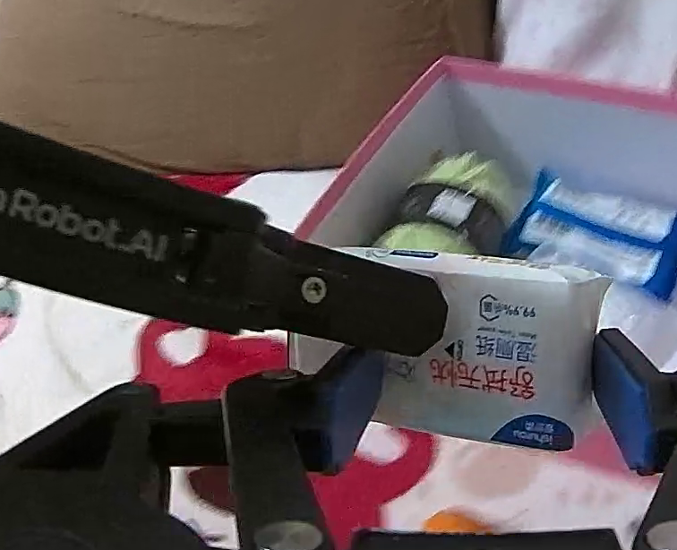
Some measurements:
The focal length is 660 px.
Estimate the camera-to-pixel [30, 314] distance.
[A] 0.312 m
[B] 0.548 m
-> [B] 0.548 m
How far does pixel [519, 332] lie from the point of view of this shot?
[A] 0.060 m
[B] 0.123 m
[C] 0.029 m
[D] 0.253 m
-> [B] 0.123 m
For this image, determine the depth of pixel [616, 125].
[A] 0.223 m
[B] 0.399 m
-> [B] 0.399 m
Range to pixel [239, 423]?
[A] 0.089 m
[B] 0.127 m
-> [A] 0.089 m
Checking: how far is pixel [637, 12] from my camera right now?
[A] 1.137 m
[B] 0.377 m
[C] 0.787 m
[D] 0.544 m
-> [B] 0.377 m
